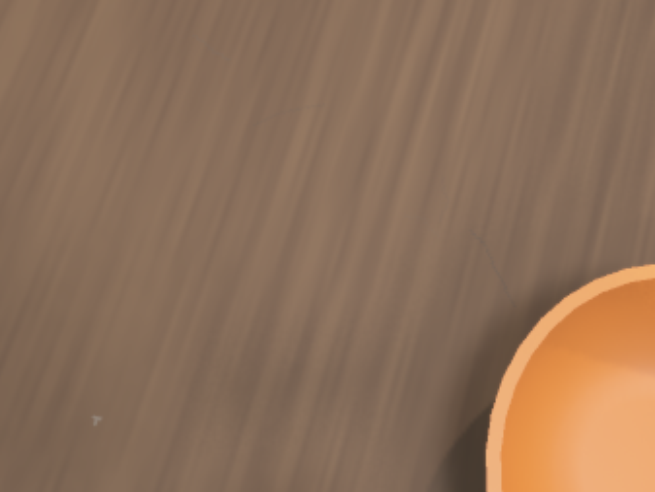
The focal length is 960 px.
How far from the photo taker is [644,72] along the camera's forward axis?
0.242 metres

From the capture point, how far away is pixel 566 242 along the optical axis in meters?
0.229

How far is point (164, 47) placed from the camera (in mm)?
235

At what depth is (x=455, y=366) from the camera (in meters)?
0.220

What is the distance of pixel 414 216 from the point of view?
22.8cm

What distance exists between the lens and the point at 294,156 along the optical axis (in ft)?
0.755

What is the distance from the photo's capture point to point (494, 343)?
222 mm

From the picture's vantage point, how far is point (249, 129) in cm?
23.1

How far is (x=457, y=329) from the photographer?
22.2cm
